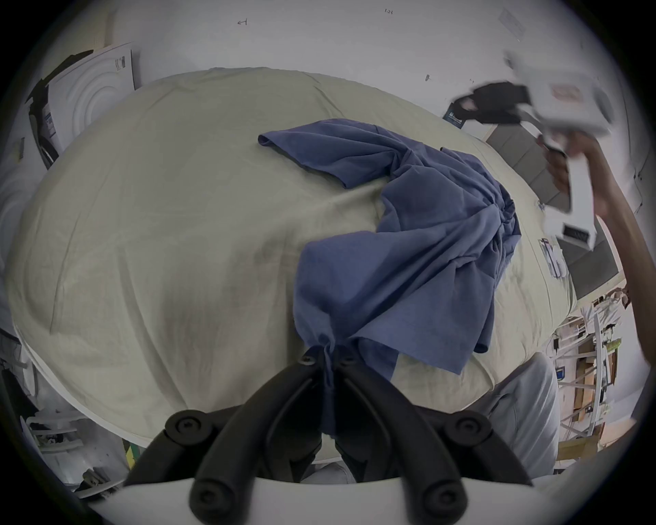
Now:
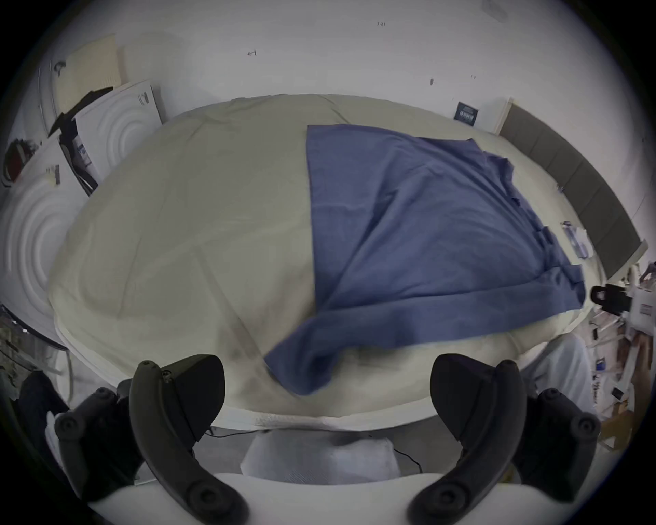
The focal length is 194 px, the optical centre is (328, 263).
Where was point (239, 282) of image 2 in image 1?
[179, 326]
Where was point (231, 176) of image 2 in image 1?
[180, 162]
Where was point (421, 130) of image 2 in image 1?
[411, 127]
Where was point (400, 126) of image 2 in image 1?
[390, 120]
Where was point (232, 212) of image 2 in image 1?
[173, 217]
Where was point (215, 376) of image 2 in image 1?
on the gripper
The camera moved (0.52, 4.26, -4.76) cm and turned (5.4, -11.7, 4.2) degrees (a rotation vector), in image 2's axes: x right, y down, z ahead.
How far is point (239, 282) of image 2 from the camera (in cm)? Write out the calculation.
In image 1: (179, 326)
Lens distortion: too large to triangulate
Depth ~ 16.4 cm
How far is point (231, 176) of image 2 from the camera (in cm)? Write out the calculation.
In image 1: (180, 162)
Lens distortion: too large to triangulate
Depth ~ 24.9 cm
